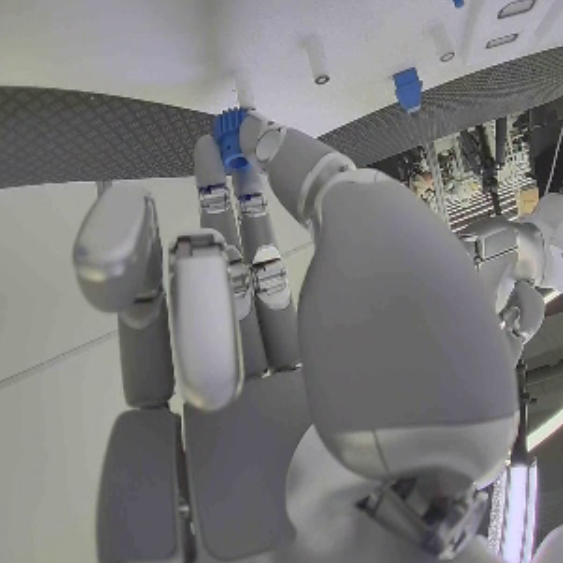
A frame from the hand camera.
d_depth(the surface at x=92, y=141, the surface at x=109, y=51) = 7.1 cm.
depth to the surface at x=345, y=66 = 12.8 cm.
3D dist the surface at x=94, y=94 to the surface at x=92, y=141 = 5.4 cm.
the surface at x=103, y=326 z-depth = 93.8 cm.
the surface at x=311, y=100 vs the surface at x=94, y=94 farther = The surface at x=311, y=100.
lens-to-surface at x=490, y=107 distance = 28.7 cm.
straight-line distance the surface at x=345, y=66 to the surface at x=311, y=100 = 4.1 cm.
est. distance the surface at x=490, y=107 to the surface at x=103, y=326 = 133.2 cm.
